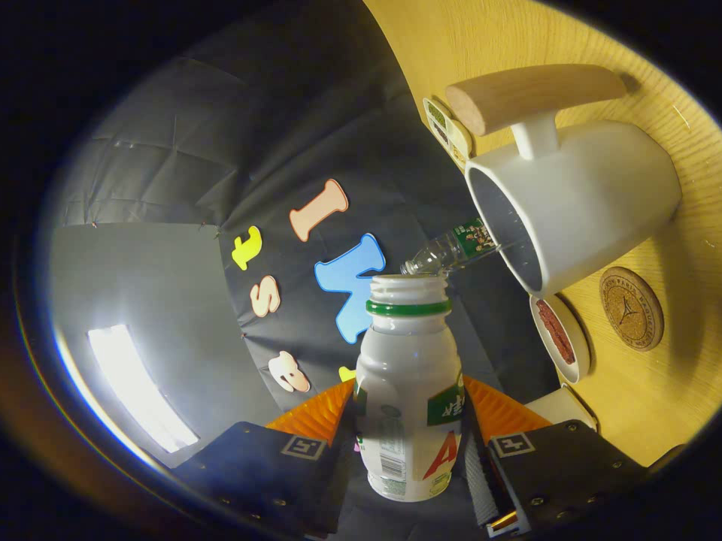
In terms of depth, which comes first from the camera: the spot at 344,445 or the spot at 356,424? The spot at 344,445, by the look of it.
In terms of depth, which comes first from the camera: the spot at 608,340 or the bottle located at 409,391? The bottle located at 409,391, by the look of it.
In terms of depth, which comes first from the camera: the spot at 545,138 or the spot at 438,201? The spot at 545,138, by the look of it.
In terms of depth, which comes first from the camera: the spot at 454,386 or the spot at 396,210? The spot at 454,386, by the look of it.
